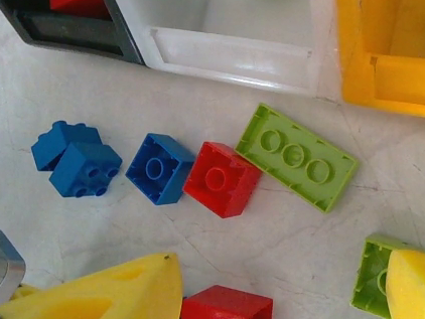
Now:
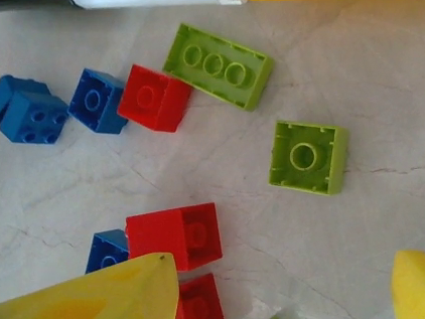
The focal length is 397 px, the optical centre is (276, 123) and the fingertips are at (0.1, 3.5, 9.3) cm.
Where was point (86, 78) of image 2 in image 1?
[149, 144]
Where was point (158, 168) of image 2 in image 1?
[216, 246]
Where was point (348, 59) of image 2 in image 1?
out of view
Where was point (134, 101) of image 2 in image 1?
[202, 180]
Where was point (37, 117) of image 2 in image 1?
[92, 173]
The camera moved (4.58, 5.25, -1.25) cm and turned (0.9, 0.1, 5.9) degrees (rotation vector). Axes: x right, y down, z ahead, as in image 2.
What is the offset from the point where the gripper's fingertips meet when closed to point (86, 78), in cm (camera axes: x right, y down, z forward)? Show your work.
Match in image 1: (149, 144)
Lens distortion: small
Corrected for the turn = (149, 144) rotated by (-0.9, -0.1, -5.9) degrees = (151, 163)
Shift in y = 163 - 78 = 85 px
Pixels from centre = 163 - 123 = 40 px
Depth = (focal length * move down - pixels from centre * move ahead) / shift = (397 * 5.25 - 40 * (-1.25)) / 85 = (2084.25 - (-50)) / 85 = 2134.25 / 85 = 25.1 cm
Right of the camera = (x - centre x) * depth / focal length = (86 - 276) * 25.1 / 397 = -12.0 cm
Down from the camera = (y - centre y) * depth / focal length = (78 - 123) * 25.1 / 397 = -2.8 cm
Offset = (right, down, depth) - fingertips = (-12.0, -2.8, 25.1) - (0.1, 3.5, 9.3) = (-12.1, -6.3, 15.8) cm
Between the fingers? no
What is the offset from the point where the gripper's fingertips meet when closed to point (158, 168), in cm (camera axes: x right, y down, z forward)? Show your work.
Match in image 1: (216, 246)
Lens distortion: small
Corrected for the turn = (216, 246) rotated by (-0.9, -0.1, -5.9) degrees = (228, 258)
Shift in y = 258 - 168 = 90 px
Pixels from centre = 258 - 123 = 135 px
Depth = (focal length * move down - pixels from centre * move ahead) / shift = (397 * 5.25 - 135 * (-1.25)) / 90 = (2084.25 - (-168.75)) / 90 = 2253 / 90 = 25.0 cm
Right of the camera = (x - centre x) * depth / focal length = (158 - 276) * 25.0 / 397 = -7.4 cm
Down from the camera = (y - centre y) * depth / focal length = (168 - 123) * 25.0 / 397 = 2.8 cm
Offset = (right, down, depth) - fingertips = (-7.4, 2.8, 25.0) - (0.1, 3.5, 9.3) = (-7.5, -0.7, 15.7) cm
Between the fingers? no
